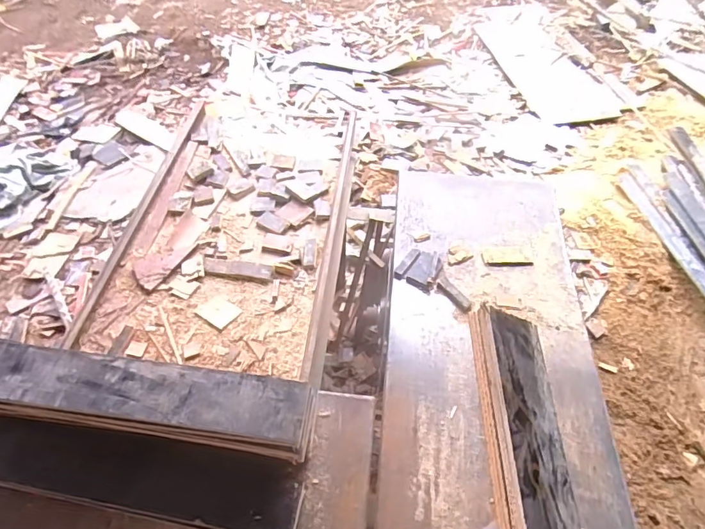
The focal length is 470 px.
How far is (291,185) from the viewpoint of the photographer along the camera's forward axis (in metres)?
1.230

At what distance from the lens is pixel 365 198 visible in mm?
1879

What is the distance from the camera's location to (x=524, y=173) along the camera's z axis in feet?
7.326

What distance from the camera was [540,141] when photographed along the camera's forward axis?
2.421m

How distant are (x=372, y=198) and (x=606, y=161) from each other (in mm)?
1208

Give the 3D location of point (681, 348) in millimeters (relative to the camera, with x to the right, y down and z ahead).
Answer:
(1183, 302, 1688)

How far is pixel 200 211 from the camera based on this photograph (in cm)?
118.2

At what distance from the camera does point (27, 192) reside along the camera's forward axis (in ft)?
6.741

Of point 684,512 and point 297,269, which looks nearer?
point 297,269

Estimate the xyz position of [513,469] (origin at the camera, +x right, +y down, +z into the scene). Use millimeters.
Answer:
(127, 162, 371)

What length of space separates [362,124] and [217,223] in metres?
1.221

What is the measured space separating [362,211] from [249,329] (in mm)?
453

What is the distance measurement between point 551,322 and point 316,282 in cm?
49.0

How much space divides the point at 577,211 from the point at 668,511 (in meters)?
1.138

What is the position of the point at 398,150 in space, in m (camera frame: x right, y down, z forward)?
(0.202, -0.502, 2.062)

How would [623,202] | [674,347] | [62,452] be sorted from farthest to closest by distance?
[623,202] > [674,347] > [62,452]

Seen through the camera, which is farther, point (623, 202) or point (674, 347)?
point (623, 202)

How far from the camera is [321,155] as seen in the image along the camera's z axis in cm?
132.7

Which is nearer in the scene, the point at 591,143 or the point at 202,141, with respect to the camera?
the point at 202,141

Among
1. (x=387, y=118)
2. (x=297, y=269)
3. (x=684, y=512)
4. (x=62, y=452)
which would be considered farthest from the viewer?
(x=387, y=118)

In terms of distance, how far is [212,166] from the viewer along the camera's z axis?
127.4 cm

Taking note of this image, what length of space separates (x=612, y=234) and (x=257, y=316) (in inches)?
62.74

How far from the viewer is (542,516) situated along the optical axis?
0.366m
